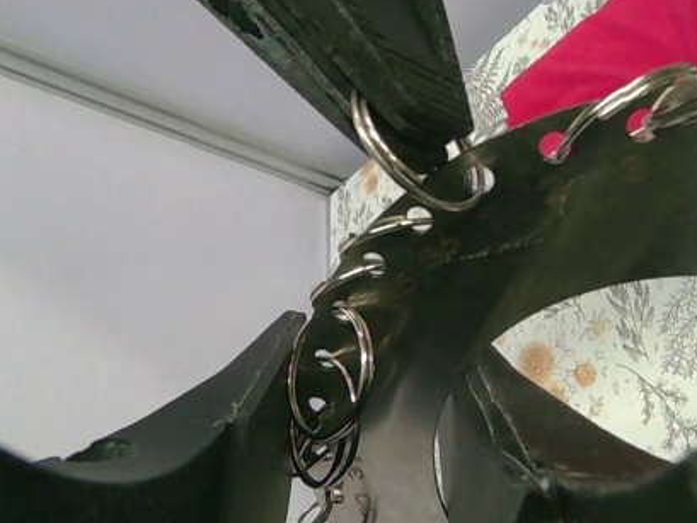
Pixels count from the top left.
Operator: Is the surface at <218, 111> farther from the camera than the surface at <36, 438>?
Robot: Yep
Operator: Is the surface at <256, 45> farther from the camera than the surface at <176, 324>?
Robot: Nope
Operator: Is the surface at <123, 113> farther from the camera than the surface at <392, 275>?
Robot: Yep
Operator: Checking: how far is the surface at <392, 275> from the surface at <36, 438>? Roughly is fine.
Robot: 668 millimetres
Operator: Guess how far the surface at <152, 164> is from the lens. Roughly is fine.
Robot: 882 millimetres
